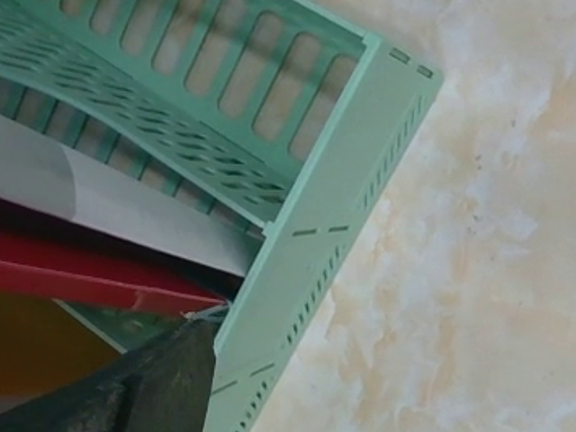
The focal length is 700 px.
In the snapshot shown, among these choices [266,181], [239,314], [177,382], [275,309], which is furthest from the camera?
[266,181]

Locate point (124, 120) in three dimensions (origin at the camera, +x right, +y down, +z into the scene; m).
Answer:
(-0.069, -0.040, 0.317)

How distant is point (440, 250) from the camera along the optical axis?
1.089 ft

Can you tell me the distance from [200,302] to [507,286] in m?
0.145

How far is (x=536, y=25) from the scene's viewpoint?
0.309 meters

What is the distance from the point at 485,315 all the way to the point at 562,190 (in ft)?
0.225

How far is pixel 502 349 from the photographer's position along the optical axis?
31.9 centimetres

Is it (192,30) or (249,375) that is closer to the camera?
(249,375)

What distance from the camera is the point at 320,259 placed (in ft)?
1.071

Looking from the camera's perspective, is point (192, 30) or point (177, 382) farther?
point (192, 30)

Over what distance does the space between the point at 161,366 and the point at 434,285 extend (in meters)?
0.230

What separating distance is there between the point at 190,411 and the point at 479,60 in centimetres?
24.0

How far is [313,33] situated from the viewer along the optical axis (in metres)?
0.355

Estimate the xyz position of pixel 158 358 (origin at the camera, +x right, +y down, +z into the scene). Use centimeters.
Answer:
(-2.2, 2.4, 12.3)

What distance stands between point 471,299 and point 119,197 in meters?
0.186

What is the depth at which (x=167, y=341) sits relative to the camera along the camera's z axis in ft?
0.429

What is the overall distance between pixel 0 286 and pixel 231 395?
6.67 inches

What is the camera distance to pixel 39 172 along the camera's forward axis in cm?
17.4

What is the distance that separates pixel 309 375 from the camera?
366 millimetres

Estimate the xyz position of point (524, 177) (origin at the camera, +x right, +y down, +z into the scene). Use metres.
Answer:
(0.109, -0.018, 0.313)

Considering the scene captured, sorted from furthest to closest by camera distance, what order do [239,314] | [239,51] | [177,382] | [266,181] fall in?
1. [239,51]
2. [266,181]
3. [239,314]
4. [177,382]

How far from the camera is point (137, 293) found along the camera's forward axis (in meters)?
0.220

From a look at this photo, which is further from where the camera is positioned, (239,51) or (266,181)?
(239,51)
